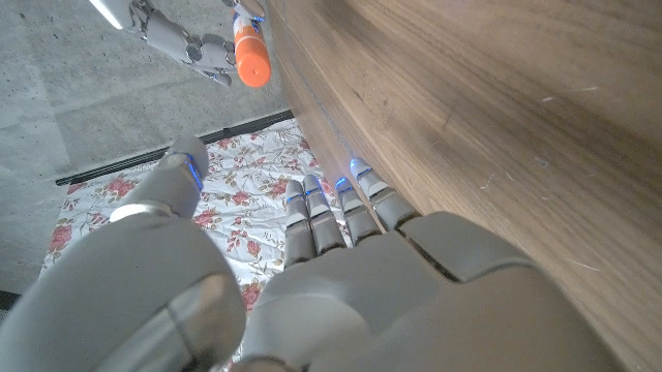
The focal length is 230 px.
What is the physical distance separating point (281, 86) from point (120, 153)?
0.647 meters

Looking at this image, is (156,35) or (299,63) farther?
(299,63)

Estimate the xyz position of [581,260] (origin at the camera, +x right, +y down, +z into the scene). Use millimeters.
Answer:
(155, 39, 141)

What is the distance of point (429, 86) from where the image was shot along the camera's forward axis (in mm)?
208

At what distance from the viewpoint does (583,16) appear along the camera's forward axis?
10.8cm

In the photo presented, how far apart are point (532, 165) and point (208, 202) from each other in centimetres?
76.7

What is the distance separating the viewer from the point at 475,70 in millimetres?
165

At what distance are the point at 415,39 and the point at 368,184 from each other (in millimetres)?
154

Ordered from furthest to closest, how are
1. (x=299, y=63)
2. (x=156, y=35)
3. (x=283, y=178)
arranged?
(x=283, y=178)
(x=299, y=63)
(x=156, y=35)

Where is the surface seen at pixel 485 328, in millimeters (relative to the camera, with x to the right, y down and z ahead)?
(34, 27, 49)

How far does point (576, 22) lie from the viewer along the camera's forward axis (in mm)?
111

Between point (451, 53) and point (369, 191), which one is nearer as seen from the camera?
point (369, 191)

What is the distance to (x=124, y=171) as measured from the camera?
2.765 feet

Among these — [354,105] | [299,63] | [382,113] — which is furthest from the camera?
[299,63]

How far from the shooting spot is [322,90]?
1.594 ft

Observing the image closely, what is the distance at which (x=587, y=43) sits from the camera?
0.110 m

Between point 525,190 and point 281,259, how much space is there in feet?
1.764

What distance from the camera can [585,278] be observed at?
14.2 centimetres

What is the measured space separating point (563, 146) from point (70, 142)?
1.190 m

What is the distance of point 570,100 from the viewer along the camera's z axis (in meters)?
0.122

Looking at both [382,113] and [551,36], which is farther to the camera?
[382,113]

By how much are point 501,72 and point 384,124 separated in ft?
0.513

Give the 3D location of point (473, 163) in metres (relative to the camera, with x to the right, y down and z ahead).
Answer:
(0.122, -0.021, 0.192)
